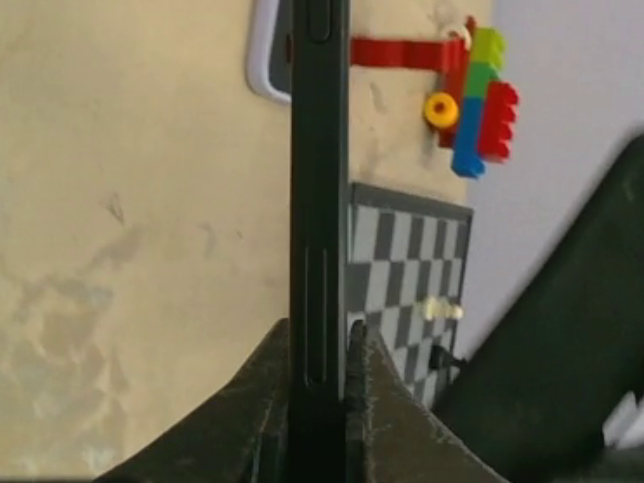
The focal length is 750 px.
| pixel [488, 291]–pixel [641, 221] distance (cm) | 53.2 |
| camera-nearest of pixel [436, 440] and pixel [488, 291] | pixel [436, 440] |
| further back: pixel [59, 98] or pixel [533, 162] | pixel [533, 162] |
